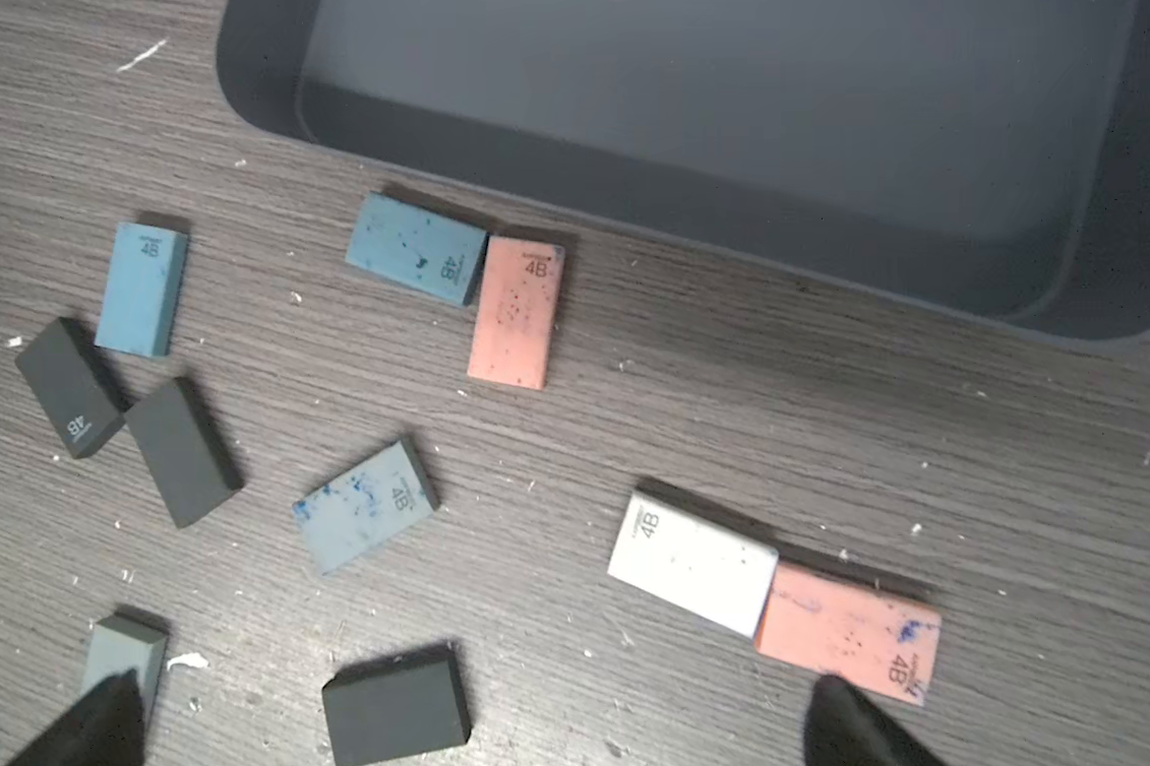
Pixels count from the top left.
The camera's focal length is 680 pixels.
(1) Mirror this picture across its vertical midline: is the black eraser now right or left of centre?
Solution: Right.
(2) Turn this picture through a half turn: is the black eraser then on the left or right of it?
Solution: Right.
